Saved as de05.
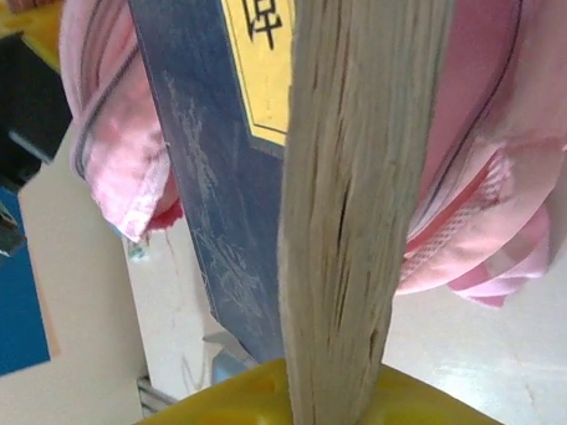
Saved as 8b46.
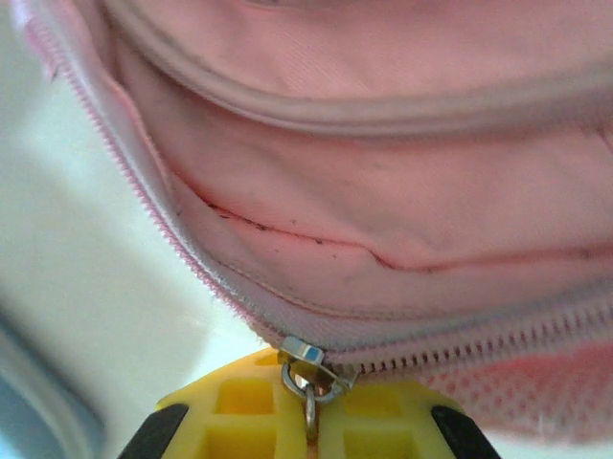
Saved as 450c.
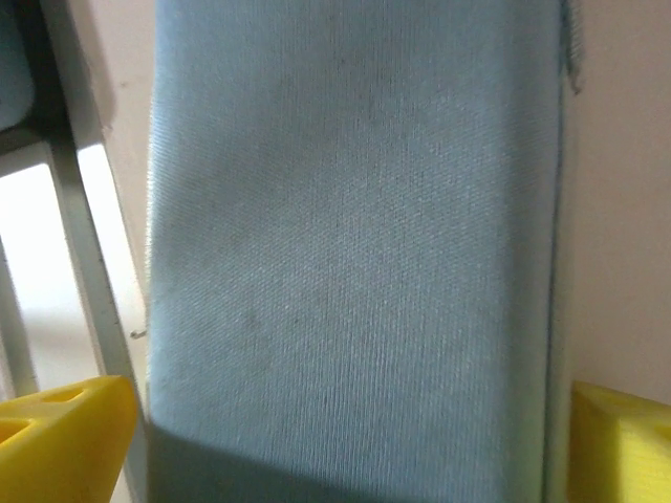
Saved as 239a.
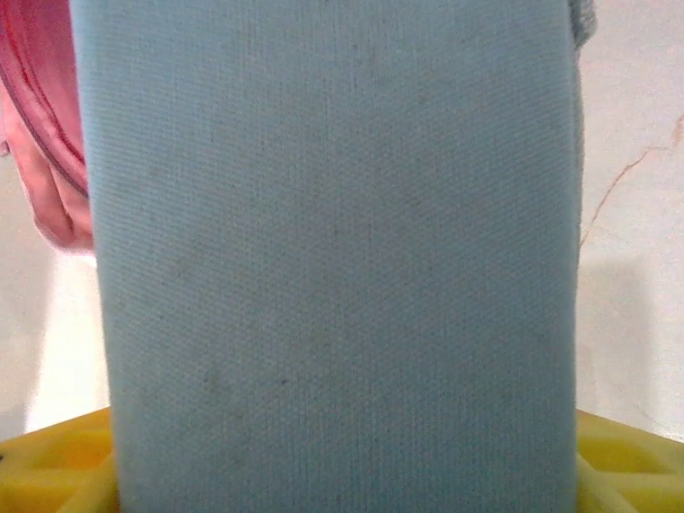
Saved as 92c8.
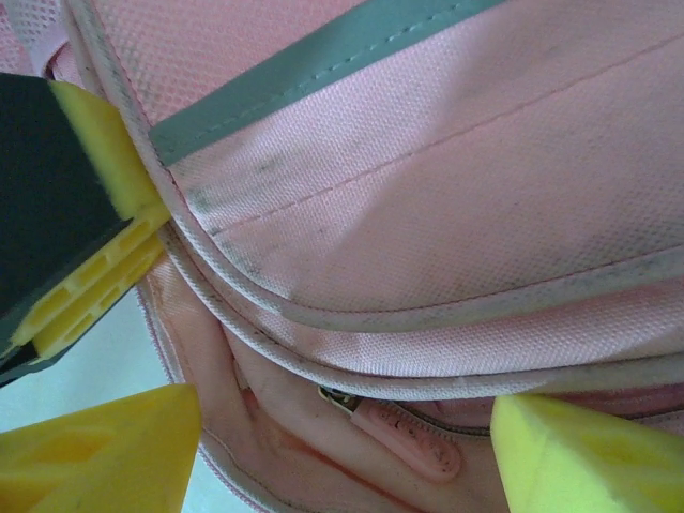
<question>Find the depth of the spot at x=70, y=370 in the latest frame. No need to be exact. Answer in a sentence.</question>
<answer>The spot at x=70, y=370 in the latest frame sits about 22 centimetres away.</answer>
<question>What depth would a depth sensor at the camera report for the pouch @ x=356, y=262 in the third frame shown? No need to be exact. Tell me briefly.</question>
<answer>7 centimetres or so.</answer>
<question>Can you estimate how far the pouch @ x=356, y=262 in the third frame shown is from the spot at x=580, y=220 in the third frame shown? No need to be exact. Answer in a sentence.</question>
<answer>I get 6 centimetres.</answer>
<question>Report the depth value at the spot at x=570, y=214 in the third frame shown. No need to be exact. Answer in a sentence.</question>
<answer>The spot at x=570, y=214 in the third frame shown sits about 10 centimetres away.</answer>
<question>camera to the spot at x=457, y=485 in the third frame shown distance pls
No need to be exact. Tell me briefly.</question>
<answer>About 7 centimetres from the camera.</answer>
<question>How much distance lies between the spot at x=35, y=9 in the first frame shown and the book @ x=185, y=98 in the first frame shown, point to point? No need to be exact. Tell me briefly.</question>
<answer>Straight line: 13 centimetres.</answer>
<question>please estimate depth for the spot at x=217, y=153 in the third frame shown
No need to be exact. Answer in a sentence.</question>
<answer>The depth is 8 centimetres.</answer>
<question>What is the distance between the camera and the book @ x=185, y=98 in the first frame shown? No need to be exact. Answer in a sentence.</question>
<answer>The book @ x=185, y=98 in the first frame shown sits about 13 centimetres away.</answer>
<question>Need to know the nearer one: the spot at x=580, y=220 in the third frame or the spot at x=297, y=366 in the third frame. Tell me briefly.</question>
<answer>Should be the spot at x=297, y=366 in the third frame.</answer>
